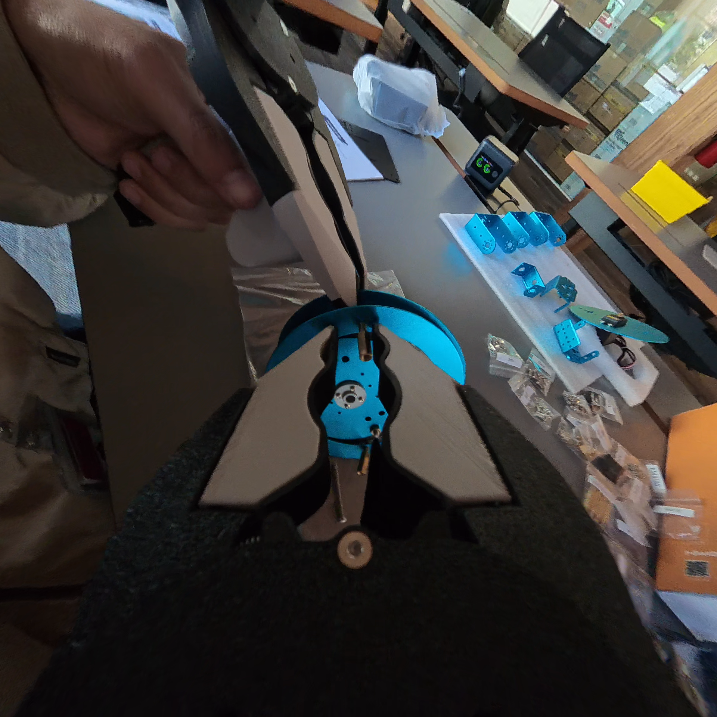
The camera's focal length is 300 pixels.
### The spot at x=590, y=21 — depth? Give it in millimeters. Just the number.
3055

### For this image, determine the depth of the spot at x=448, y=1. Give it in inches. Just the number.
69.5

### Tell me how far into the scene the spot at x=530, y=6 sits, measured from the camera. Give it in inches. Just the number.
131.8

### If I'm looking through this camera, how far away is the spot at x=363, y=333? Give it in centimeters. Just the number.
14.6

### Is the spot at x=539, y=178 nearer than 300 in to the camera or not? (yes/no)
yes

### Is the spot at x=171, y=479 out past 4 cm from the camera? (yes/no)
yes

